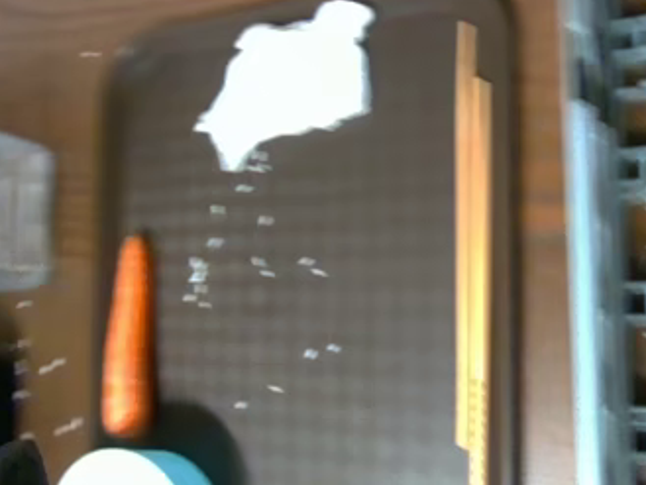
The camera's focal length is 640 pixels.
- Quick one: the spot at pixel (376, 114) nearer the lens than the spot at pixel (209, 136)? (Y/N)
= Y
- Compared to the spot at pixel (521, 201), how much farther from the lens is the spot at pixel (260, 309) in centimeters? Number only.
= 7.2
- How far away does the spot at pixel (230, 140) sit from the point where this was shot in centimeters? Number only.
= 43.8
- What is the depth value of the spot at pixel (366, 46) in centimeters? Number only.
= 39.5
- How far off is the spot at pixel (209, 136) from the spot at pixel (366, 46) in centimeters? Number only.
= 12.6
- Camera distance of the spot at pixel (413, 57) in centimeters? Number only.
= 38.0
